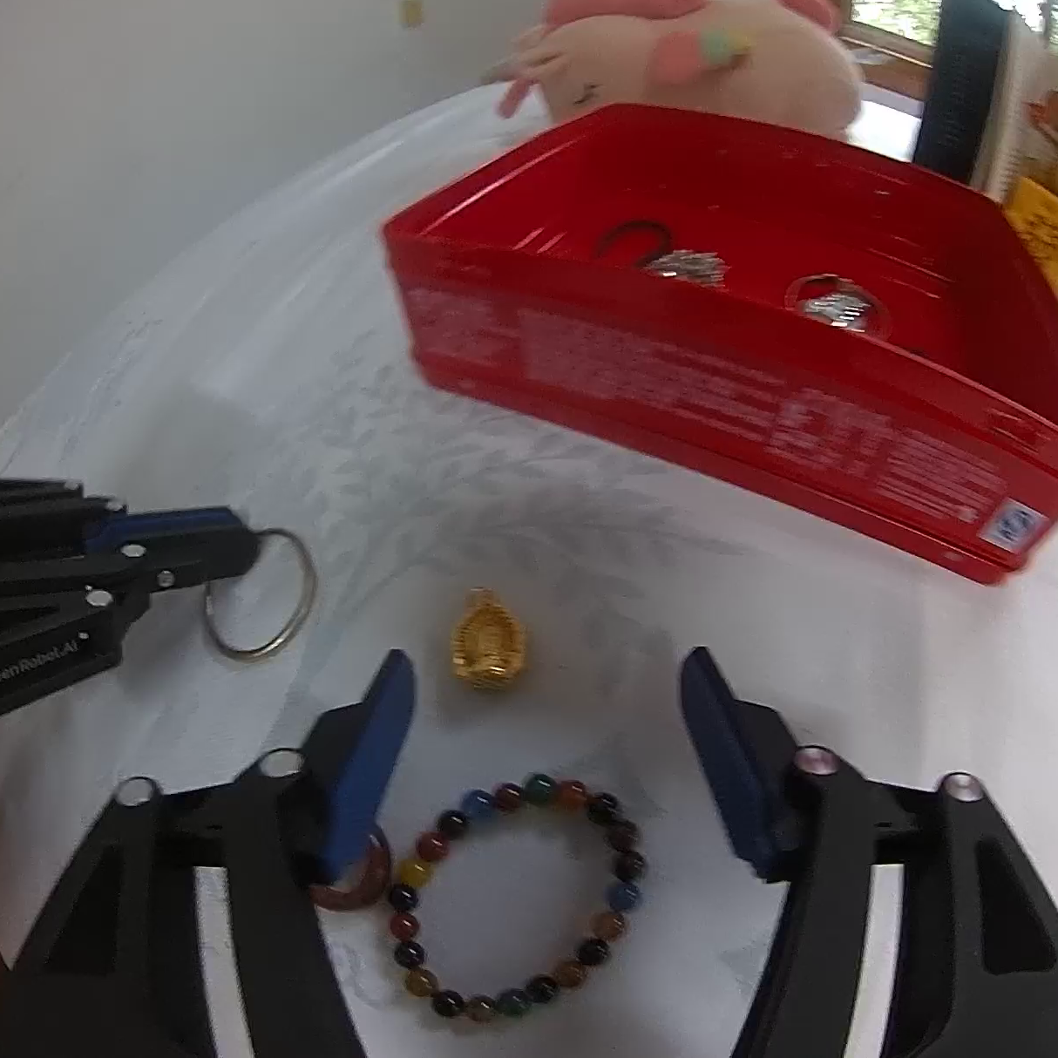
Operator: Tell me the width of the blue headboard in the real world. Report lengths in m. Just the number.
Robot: no blue headboard visible
Operator: Can the camera see the gold pendant right now? Yes or no?
Robot: yes
Operator: What's the distance from my viewpoint to the red tin near (722, 379)? Report lengths in m. Just the number.
Robot: 0.138
